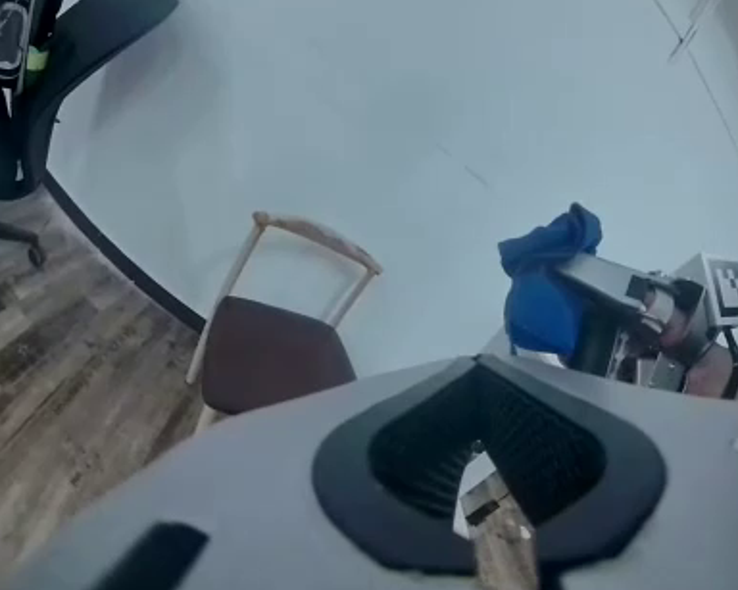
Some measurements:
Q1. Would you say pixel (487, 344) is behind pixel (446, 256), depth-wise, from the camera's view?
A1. Yes.

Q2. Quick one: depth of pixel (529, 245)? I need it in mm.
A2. About 181 mm from the camera.

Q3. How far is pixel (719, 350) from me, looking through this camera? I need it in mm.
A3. 130 mm or so.

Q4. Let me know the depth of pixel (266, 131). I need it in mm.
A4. Looks like 813 mm.

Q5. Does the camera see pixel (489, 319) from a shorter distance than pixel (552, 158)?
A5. No.

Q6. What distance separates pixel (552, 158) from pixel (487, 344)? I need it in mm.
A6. 767 mm or so.

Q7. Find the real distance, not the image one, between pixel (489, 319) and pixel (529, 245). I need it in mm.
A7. About 951 mm.

